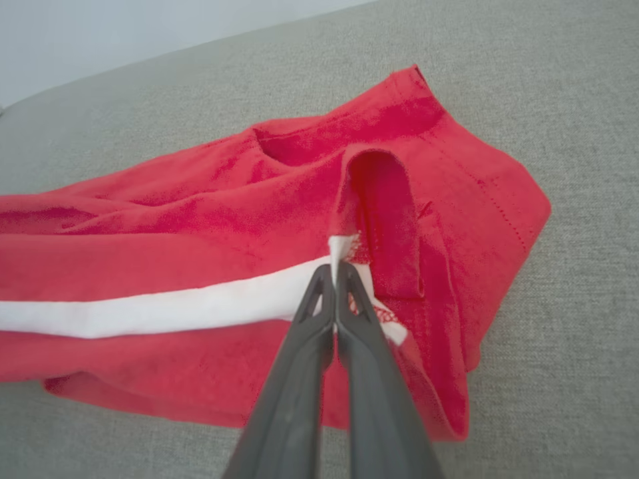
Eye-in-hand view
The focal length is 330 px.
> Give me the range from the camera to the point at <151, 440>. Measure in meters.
approx. 0.145 m
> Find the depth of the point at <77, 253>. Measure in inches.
approx. 6.6 in
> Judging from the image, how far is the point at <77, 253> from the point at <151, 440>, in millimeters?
approx. 97 mm
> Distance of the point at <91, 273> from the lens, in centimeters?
approx. 16.5 cm
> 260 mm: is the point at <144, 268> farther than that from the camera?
no
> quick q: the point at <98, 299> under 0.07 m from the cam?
no
